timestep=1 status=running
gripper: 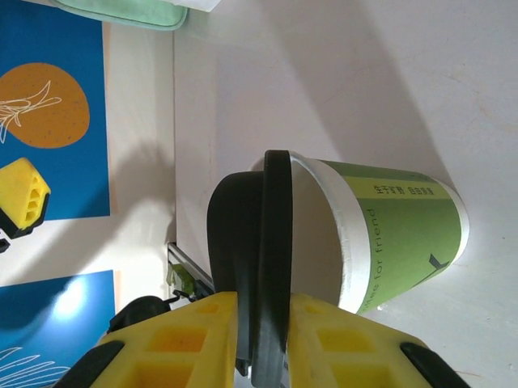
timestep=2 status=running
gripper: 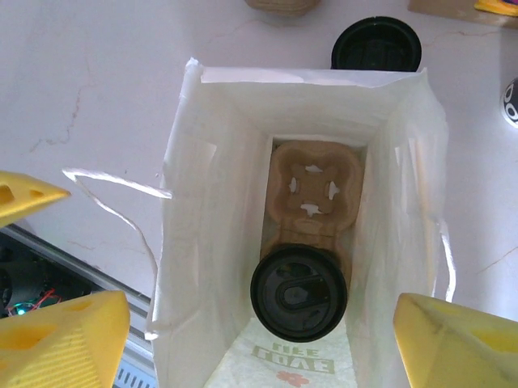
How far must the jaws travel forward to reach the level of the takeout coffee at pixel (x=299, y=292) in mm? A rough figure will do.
147
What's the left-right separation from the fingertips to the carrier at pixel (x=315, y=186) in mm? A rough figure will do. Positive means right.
69
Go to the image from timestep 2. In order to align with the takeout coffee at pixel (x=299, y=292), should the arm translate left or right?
right
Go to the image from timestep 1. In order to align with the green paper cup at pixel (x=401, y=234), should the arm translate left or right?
right
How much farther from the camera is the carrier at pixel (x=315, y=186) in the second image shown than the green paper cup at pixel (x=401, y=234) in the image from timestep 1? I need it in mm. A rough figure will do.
273
